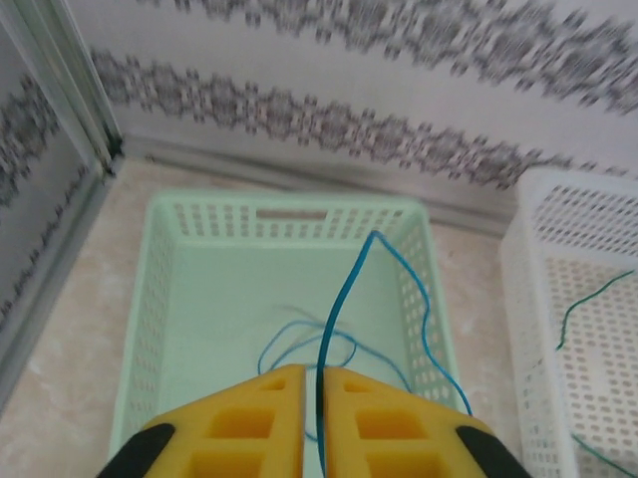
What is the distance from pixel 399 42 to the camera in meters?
0.323

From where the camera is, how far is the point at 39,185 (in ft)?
1.324

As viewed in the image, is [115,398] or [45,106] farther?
[45,106]

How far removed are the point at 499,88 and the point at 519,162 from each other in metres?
0.107

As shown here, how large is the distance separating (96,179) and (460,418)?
1.614 ft

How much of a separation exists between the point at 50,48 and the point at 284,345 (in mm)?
350

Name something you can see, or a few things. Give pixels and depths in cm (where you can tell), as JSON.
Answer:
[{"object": "blue cable", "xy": [337, 304]}, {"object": "thin green cable", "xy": [597, 293]}, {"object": "pale green basket", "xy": [279, 204], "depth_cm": 36.3}, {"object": "white basket", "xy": [558, 219], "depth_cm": 43.1}]

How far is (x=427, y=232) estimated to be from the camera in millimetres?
361

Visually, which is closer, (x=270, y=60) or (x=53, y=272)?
(x=270, y=60)

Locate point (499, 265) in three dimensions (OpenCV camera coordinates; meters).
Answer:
(0.217, 0.027, 0.452)

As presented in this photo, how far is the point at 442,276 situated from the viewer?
43.7 cm

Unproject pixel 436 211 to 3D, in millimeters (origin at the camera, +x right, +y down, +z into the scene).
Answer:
(154, -38, 489)

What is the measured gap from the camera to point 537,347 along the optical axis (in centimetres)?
33.0

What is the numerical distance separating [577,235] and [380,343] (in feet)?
0.878

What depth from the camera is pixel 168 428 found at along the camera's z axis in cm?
6.3

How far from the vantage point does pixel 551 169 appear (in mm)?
388

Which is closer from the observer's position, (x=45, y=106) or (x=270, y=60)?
(x=270, y=60)

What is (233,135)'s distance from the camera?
0.456m
